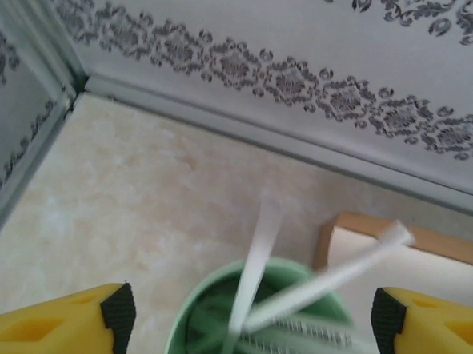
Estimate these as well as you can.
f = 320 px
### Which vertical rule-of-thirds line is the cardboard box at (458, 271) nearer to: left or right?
right

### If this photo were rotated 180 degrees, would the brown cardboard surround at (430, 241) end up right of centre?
no

